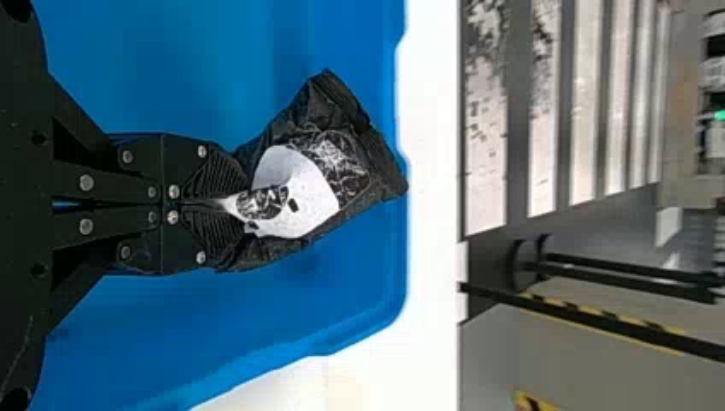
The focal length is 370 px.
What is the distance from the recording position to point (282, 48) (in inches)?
10.50

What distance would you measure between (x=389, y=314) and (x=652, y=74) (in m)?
5.542

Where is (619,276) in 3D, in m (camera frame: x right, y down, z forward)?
(1.325, 0.374, 1.891)

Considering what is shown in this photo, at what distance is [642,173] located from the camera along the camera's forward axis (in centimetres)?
432.4

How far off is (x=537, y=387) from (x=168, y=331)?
2.487m

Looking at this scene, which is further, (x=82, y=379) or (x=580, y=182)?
(x=580, y=182)

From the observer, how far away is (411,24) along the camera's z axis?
36.5 cm

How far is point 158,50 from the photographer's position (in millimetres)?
221

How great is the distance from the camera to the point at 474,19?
1.764m

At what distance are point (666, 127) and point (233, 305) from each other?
6.595 metres

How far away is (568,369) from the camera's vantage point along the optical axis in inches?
80.33

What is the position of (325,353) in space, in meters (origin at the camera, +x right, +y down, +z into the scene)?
(-0.023, 0.091, 0.225)

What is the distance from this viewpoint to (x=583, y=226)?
9.941 feet

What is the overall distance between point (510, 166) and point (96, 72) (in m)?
2.144

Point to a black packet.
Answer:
(330, 154)

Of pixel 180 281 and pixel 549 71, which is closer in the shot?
pixel 180 281

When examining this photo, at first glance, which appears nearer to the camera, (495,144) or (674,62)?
(495,144)

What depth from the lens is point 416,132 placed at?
0.379 meters
